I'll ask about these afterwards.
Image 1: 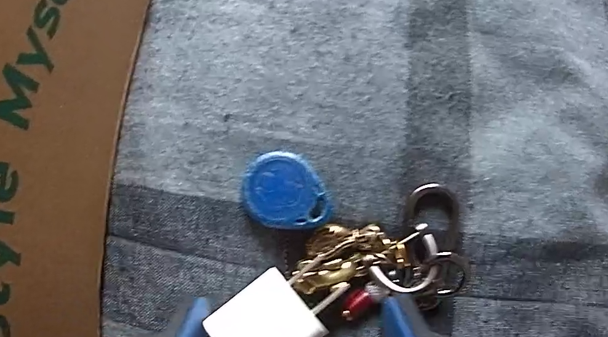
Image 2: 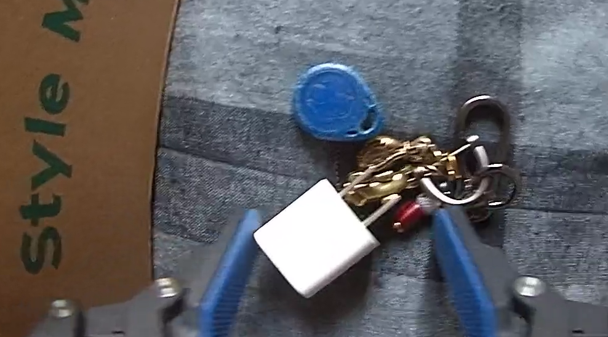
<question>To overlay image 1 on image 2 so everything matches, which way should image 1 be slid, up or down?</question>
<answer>up</answer>
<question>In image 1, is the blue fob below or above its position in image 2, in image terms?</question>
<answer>below</answer>
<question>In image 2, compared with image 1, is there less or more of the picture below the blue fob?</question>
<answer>more</answer>
